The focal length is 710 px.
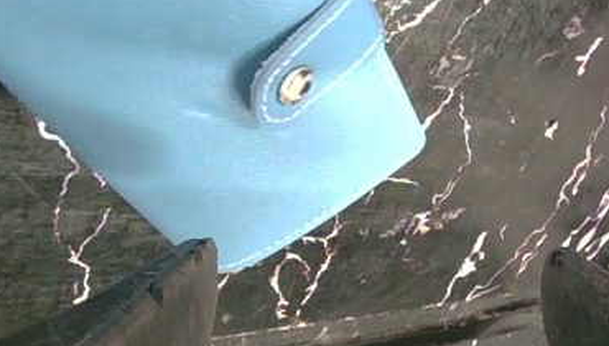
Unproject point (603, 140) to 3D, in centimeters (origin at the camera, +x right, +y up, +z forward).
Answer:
(13.0, 1.4, 29.6)

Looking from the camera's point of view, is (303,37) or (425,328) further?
(425,328)

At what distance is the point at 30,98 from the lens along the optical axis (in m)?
0.147

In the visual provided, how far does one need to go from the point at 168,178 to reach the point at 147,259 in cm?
6.1

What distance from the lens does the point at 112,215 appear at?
0.206 m

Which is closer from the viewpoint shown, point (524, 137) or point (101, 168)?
point (101, 168)

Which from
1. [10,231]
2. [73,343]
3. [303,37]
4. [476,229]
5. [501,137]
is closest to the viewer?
[73,343]

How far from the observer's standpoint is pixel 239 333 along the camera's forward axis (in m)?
0.268

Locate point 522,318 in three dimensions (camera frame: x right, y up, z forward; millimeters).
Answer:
(120, -80, 378)

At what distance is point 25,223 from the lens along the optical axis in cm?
19.5

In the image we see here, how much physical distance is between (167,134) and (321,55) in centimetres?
3.8

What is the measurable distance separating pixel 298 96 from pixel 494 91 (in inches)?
4.21

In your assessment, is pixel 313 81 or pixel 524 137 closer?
pixel 313 81

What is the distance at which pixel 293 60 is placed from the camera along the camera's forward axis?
15.2 cm

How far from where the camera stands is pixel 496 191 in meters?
0.284

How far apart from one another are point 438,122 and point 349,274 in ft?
0.236

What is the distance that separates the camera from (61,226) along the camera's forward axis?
200 mm

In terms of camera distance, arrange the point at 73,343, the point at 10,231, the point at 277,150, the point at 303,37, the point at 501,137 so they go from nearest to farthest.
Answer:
the point at 73,343, the point at 303,37, the point at 277,150, the point at 10,231, the point at 501,137

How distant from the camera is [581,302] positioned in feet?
0.377

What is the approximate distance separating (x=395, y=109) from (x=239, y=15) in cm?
5.5

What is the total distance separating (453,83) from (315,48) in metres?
0.089

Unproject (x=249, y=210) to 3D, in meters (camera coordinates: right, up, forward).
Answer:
(-0.013, -0.009, 0.184)

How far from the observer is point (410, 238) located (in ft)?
0.913
